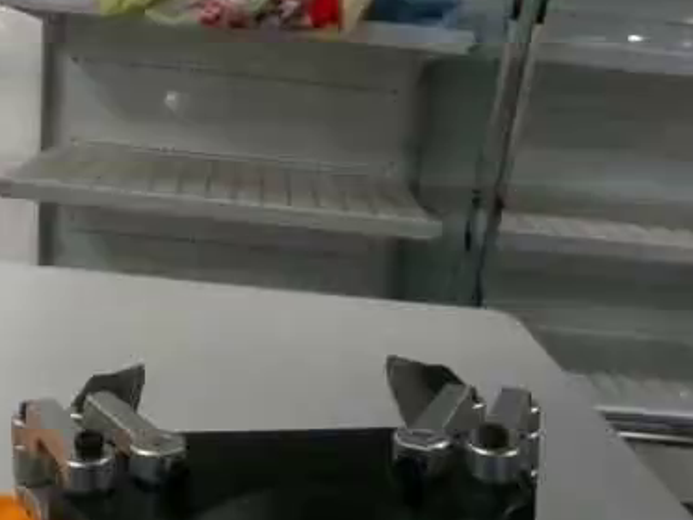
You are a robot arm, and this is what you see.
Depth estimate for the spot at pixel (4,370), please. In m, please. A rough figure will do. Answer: about 0.44 m
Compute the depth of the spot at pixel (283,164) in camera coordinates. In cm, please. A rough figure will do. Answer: about 156 cm
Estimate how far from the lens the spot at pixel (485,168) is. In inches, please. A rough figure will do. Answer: about 45 in
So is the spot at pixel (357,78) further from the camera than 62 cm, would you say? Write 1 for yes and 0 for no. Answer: 1
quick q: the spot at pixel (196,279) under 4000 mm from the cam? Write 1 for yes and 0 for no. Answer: 1
